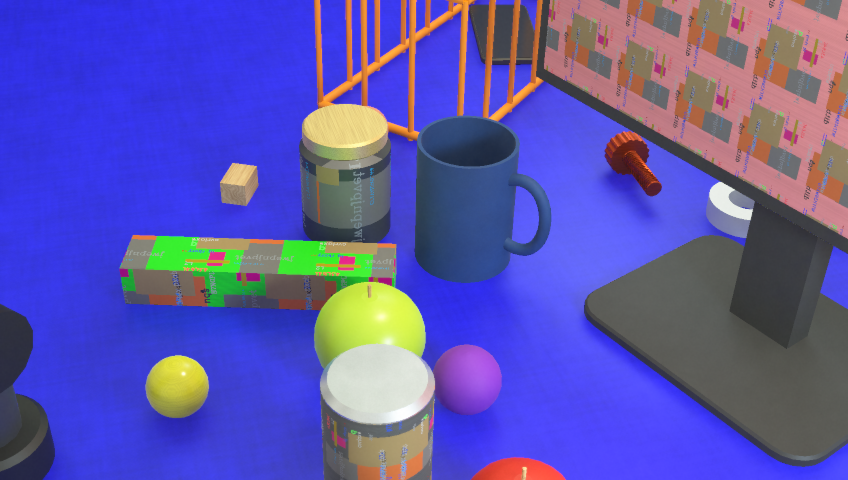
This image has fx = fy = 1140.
**By how much does the camera's distance to the jar at 345,175 exceed its distance to the surface at 444,373? (Unit: cm)**
12.4

**By how much does the camera's distance to the surface at 34,170 exceed its distance to the mug at 471,199? (Unit: cm)**
16.9

**By how much does the camera's distance to the block at 239,184 exceed its distance to the surface at 817,73? (Unit: cm)**
26.3

**By how much does the camera's distance to the surface at 591,189 exceed its distance to the surface at 391,449? (Unit: cm)**
39.7

**For my depth test, please say which of the surface at 249,347 and the bolt at 632,160 is the farther object.**
bolt at 632,160

